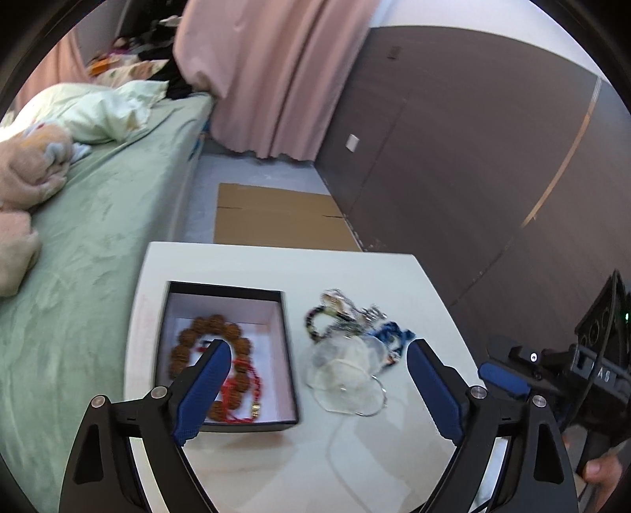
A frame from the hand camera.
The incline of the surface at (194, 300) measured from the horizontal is 87 degrees.
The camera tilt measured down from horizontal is 40 degrees.
